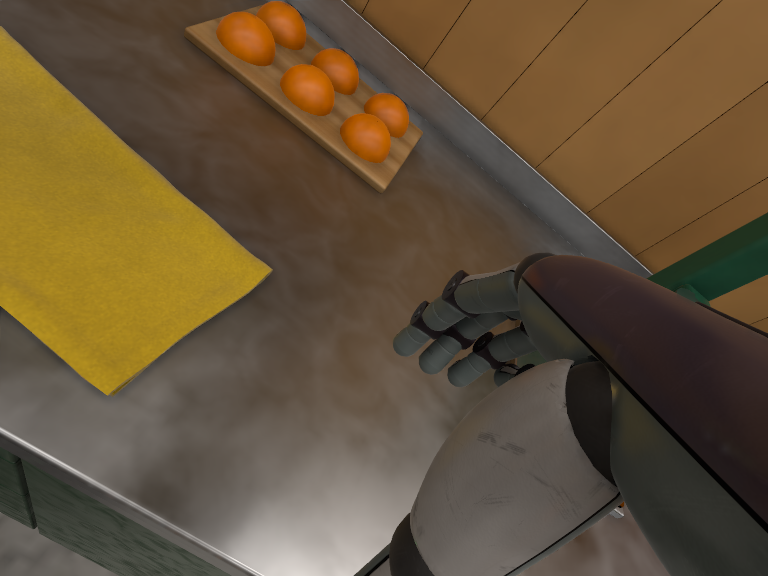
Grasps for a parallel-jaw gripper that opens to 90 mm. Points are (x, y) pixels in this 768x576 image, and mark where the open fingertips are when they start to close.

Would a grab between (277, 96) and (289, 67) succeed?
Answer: No

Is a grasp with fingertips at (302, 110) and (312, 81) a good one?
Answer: Yes

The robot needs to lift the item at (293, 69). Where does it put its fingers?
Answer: [[275, 75], [337, 109]]

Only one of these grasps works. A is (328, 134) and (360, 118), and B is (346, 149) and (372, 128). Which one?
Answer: B

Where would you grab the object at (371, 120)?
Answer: [[346, 114], [376, 165]]

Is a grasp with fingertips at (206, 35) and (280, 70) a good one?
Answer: No

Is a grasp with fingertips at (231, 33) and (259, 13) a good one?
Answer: No

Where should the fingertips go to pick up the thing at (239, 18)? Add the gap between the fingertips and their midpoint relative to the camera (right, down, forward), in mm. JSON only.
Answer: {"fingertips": [[210, 22], [281, 58]], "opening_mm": 89, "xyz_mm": [-172, -311, 532]}

